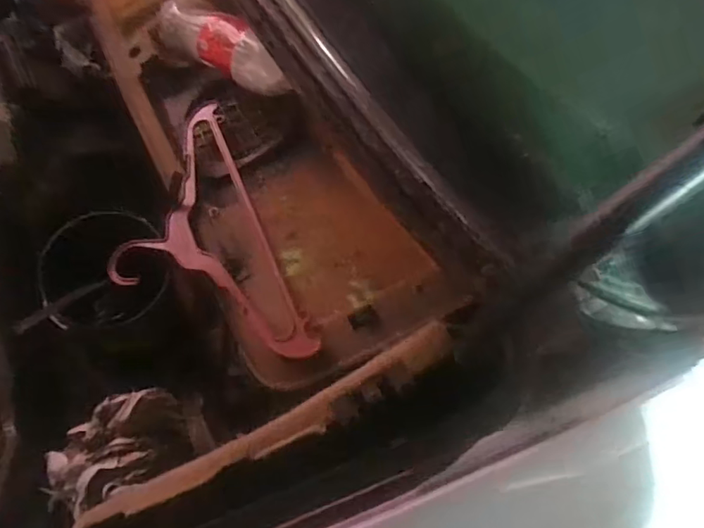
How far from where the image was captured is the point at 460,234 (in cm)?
45.2

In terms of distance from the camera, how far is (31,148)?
2.593 ft

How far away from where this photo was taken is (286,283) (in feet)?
2.06

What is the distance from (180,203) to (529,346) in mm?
464

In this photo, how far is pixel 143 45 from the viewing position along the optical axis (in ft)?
2.71

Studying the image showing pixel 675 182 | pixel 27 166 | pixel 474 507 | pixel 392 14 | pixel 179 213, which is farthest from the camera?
pixel 27 166

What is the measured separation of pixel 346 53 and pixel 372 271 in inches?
9.63

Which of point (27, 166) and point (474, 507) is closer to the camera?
point (474, 507)

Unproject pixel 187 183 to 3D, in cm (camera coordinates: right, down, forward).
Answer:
(-21.3, -10.5, 70.6)

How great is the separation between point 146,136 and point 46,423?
405mm

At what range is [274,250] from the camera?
652mm

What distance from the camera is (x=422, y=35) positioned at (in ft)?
2.04

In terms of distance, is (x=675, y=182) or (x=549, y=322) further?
(x=549, y=322)

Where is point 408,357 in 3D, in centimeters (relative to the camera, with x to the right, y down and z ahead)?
(4.7, 7.9, 47.3)

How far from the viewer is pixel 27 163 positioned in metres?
0.79

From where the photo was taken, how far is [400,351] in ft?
1.57

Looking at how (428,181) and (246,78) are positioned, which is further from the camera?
(246,78)

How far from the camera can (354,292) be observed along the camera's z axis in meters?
0.62

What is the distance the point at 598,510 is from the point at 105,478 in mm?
475

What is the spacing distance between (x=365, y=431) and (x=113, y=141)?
2.376 ft

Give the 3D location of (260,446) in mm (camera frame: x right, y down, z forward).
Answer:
(-75, 150, 452)

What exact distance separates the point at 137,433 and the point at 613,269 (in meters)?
0.52

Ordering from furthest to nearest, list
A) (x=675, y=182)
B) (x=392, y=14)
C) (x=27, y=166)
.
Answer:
(x=27, y=166) > (x=392, y=14) > (x=675, y=182)
